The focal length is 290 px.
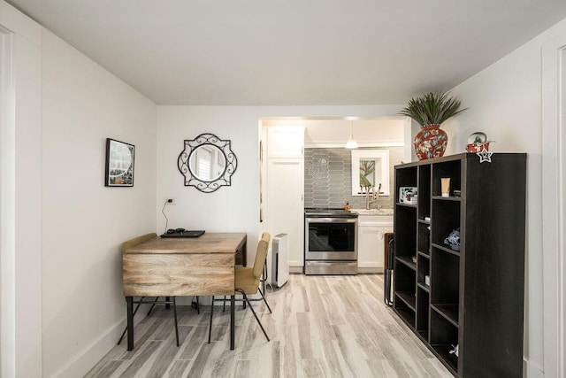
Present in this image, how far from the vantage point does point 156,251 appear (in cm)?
248

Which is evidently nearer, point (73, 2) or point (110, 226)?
point (73, 2)

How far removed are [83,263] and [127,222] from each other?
0.70m

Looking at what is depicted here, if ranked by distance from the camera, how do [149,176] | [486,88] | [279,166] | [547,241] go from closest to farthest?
[547,241] < [486,88] < [149,176] < [279,166]

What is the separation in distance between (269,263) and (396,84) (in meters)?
2.73

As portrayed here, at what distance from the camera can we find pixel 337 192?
17.1ft

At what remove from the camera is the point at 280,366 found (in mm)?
2281

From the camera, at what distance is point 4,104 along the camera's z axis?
1623 mm

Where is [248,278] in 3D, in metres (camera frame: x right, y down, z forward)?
(-0.34, 0.86, 2.81)

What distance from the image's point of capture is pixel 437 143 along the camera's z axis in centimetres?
268

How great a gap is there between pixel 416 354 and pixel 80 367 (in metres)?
2.64

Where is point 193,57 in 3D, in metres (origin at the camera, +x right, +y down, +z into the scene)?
(-0.69, -1.00, 2.23)

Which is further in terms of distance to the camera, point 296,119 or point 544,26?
point 296,119

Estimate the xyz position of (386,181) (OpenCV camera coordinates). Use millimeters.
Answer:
(1835, -125, 5168)

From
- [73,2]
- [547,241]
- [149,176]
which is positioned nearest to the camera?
[73,2]

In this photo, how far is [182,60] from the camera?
229 cm

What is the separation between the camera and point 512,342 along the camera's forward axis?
2.03 m

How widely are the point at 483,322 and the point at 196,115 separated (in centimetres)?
342

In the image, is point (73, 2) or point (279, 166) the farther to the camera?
point (279, 166)

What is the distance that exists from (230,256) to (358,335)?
4.74 feet

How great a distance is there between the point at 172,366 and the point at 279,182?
9.56 feet

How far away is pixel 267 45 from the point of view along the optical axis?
6.62 feet

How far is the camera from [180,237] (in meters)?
3.14
